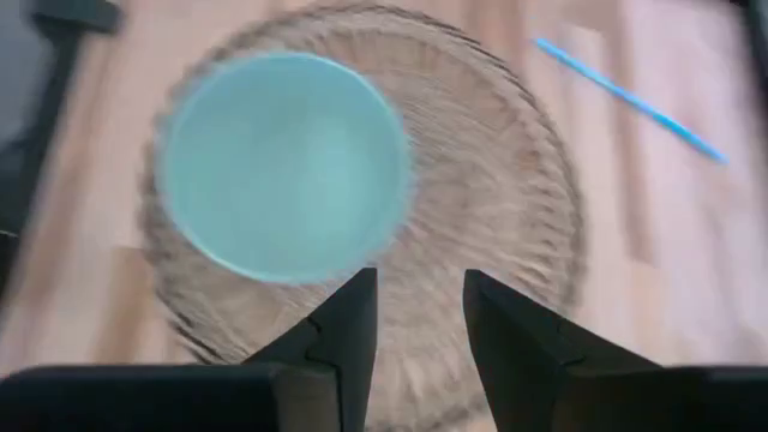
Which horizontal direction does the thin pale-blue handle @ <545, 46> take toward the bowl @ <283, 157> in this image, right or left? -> left
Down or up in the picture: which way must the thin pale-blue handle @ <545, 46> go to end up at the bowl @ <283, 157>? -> down
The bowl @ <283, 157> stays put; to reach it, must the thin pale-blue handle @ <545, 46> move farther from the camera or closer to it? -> closer
